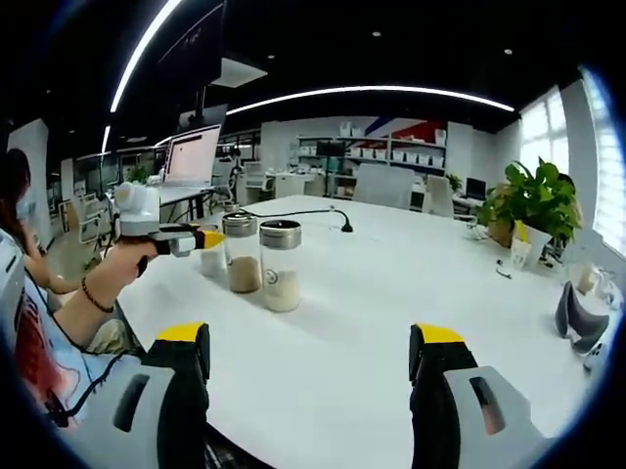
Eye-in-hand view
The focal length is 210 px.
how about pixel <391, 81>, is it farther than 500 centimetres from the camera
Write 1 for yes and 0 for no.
0
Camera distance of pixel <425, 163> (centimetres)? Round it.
~420 centimetres
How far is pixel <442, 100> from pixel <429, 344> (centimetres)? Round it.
~563 centimetres
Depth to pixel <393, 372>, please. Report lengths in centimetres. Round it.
~18 centimetres
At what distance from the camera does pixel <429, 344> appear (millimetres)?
~77 millimetres
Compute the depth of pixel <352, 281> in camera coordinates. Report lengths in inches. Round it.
~15 inches
